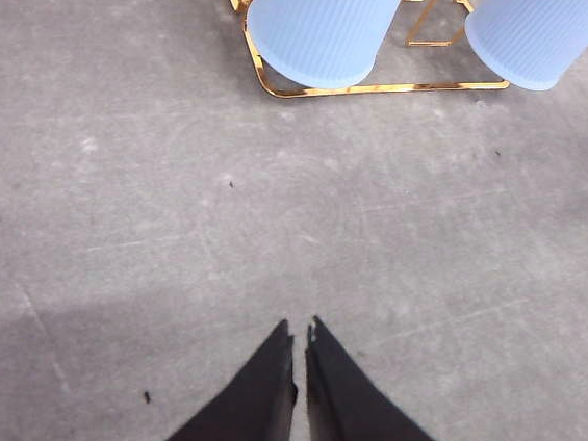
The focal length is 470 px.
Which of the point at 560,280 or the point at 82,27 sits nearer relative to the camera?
the point at 82,27

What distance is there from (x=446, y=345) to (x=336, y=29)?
19.1 cm

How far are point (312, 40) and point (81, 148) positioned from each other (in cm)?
14.0

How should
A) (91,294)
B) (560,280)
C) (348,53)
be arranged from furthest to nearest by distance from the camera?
(560,280)
(348,53)
(91,294)

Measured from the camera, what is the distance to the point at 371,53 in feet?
0.908

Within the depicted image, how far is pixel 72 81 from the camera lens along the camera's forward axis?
0.279 m

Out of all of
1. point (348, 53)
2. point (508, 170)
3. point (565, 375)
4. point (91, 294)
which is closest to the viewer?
point (91, 294)

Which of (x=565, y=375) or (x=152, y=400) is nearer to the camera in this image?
(x=152, y=400)

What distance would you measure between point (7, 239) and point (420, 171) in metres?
0.255

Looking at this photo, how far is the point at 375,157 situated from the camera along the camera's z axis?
32.8 cm

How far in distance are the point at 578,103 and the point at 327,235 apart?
30.5 cm

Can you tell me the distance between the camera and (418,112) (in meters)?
0.361

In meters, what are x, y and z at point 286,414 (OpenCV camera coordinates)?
(-0.002, 0.041, 0.100)

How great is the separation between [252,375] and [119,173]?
19.8cm

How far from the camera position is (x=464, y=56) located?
41.0 centimetres

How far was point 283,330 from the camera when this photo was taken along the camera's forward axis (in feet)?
0.385

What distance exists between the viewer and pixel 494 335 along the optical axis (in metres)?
0.294

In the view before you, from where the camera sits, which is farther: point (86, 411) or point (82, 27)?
point (82, 27)

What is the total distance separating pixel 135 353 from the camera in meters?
0.225

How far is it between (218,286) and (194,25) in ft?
0.617

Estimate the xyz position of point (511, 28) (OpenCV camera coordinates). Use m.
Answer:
(0.152, -0.134, 0.330)

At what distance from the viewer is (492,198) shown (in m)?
0.346

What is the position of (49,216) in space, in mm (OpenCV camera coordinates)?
(-123, -2, 241)
